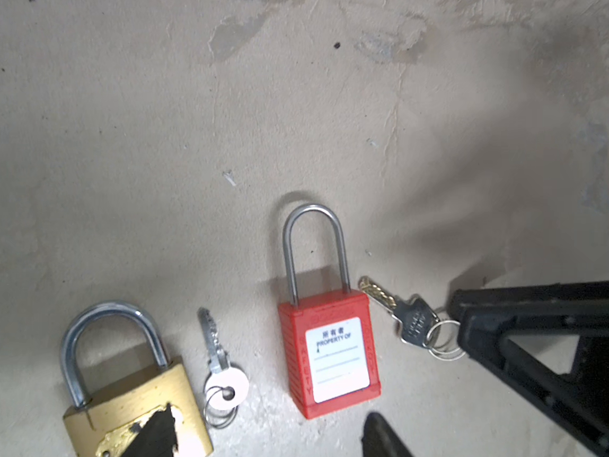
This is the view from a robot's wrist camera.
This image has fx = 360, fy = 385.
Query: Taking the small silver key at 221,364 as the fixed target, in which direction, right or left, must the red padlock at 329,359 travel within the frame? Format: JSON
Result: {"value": "left"}
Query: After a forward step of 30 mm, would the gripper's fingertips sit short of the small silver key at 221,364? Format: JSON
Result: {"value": true}
